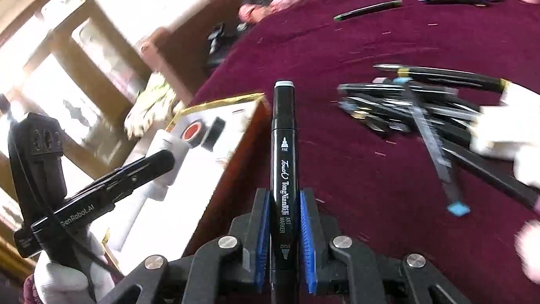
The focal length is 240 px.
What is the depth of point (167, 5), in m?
2.058
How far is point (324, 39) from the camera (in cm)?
43.1
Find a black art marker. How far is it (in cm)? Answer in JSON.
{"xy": [283, 191], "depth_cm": 10.7}
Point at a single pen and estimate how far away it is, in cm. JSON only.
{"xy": [366, 10], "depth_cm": 41.7}
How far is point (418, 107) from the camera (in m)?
0.196
